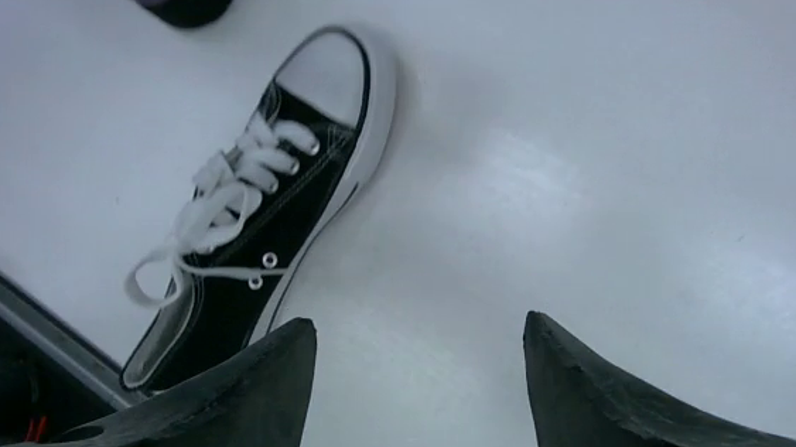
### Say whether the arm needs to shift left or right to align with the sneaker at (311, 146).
Looks like left.

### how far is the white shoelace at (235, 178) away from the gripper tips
Close to 8.2 inches.

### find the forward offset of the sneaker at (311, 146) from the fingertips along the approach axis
6.9 inches.

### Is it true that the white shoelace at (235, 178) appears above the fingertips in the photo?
Yes.

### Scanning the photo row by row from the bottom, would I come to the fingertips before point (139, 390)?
No.

